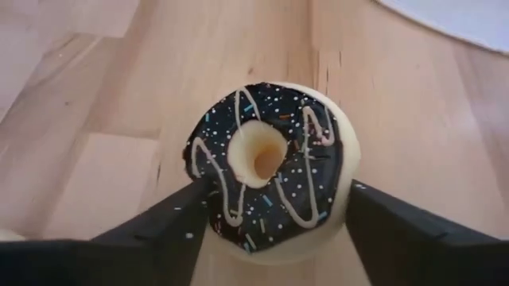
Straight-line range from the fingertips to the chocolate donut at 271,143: 2 cm.
